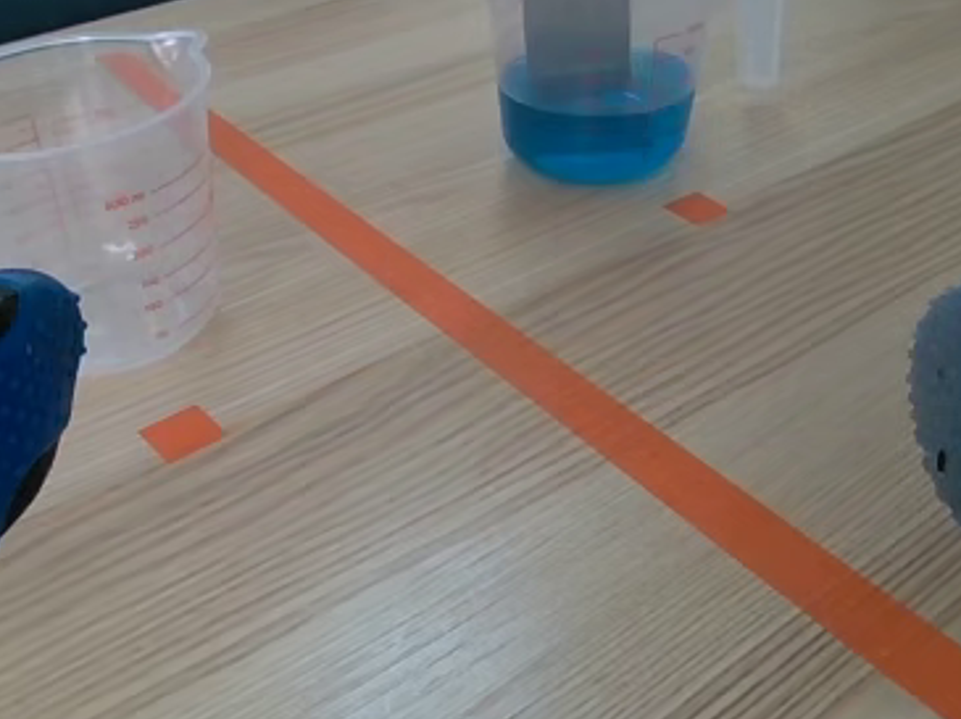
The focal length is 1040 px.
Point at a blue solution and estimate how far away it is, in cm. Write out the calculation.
Location: (580, 133)
Edge pixels: (505, 126), (691, 110)
Span in the image = √((691 - 505)² + (126 - 110)²) = 187 px
Physical span ≈ 7.4 cm
Depth = focal length × physical span / span in the image = 1040 × 7.4 / 187 = 41.2 cm
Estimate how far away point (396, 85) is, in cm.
52.2
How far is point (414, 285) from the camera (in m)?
0.368
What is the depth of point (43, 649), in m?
0.247
